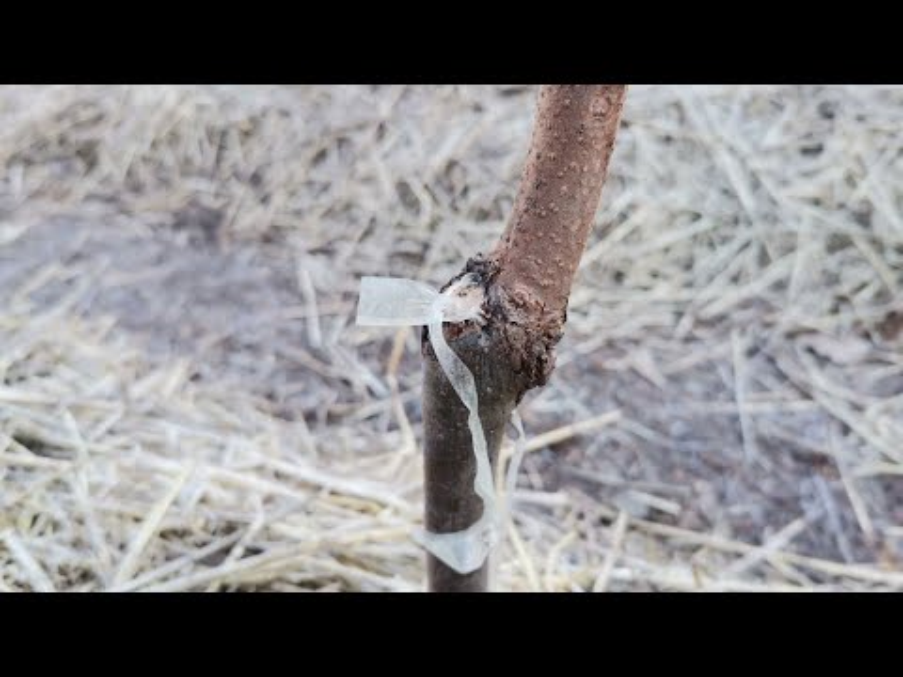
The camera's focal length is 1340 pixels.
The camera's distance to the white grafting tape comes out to 38.4 centimetres.
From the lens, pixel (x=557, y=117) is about 35.8 centimetres away.
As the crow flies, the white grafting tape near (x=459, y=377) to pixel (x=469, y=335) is 1.3 centimetres.
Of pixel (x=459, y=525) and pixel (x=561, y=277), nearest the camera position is pixel (x=561, y=277).
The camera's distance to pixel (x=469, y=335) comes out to 37.9 centimetres.
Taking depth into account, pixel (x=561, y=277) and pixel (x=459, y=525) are 11.5 centimetres apart.
